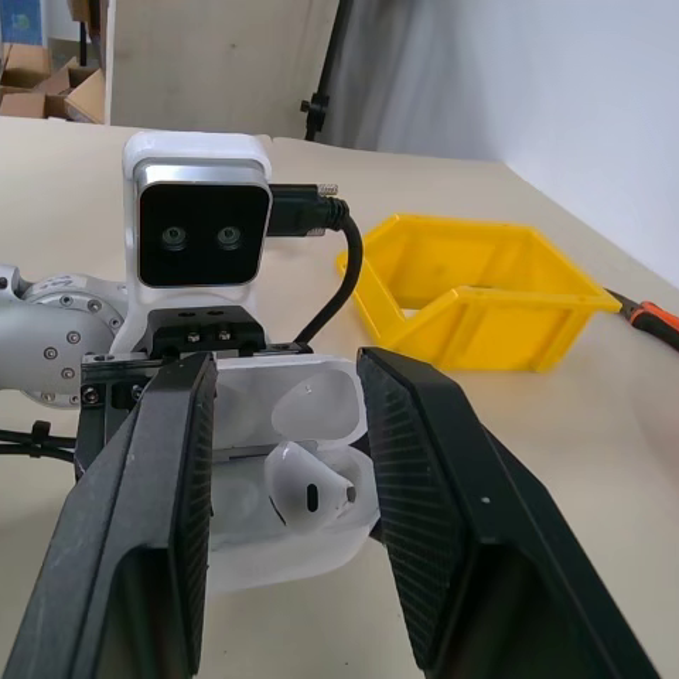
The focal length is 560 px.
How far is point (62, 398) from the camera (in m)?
0.238
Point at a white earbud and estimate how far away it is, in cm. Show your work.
Pixel: (307, 494)
Opposite edges: (264, 464), (336, 517)
Apparent size = sqrt((336 - 264)^2 + (517 - 464)^2) = 89 px
Real size: about 2.0 cm
Depth = focal length * real size / apparent size = 560 * 2.0 / 89 = 12.6 cm
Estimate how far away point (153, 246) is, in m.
0.164
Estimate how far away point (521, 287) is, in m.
0.482
